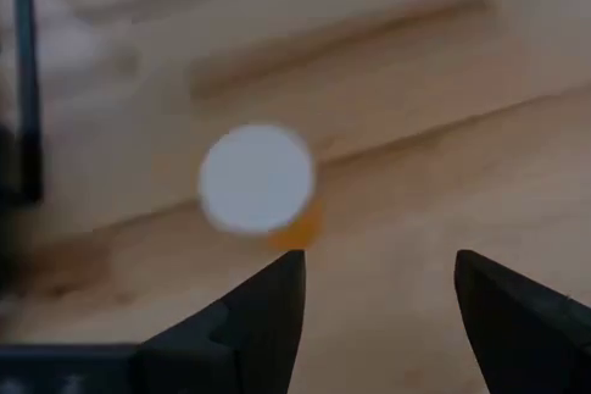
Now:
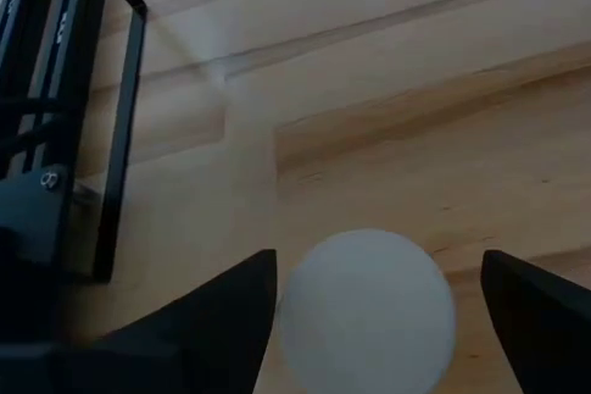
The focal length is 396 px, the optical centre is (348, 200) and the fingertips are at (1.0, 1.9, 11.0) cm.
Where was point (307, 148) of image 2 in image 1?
[213, 82]
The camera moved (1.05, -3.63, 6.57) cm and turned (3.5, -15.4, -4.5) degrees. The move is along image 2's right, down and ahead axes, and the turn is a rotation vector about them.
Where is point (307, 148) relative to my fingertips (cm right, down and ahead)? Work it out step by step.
Same point in image 1: (213, 82)
Lens distortion: small
Without the rotation = (213, 82) rotated by (-3.5, 15.4, 4.5) degrees = (333, 108)
Shift in y = 108 - 148 = -40 px
Pixels from centre = 108 - 200 = -92 px
Depth = (focal length * move down - pixels from centre * move ahead) / shift = (396 * (-3.63) - (-92) * 6.57) / (-40) = (-1437.48 - (-604.44)) / (-40) = -833.04 / (-40) = 20.8 cm
Right of the camera = (x - centre x) * depth / focal length = (307 - 348) * 20.8 / 396 = -2.2 cm
Down from the camera = (y - centre y) * depth / focal length = (148 - 200) * 20.8 / 396 = -2.7 cm
Offset = (right, down, depth) - fingertips = (-2.2, -2.7, 20.8) - (1.0, 1.9, 11.0) = (-3.2, -4.6, 9.8) cm
Would the fingertips close on that exact spot? no
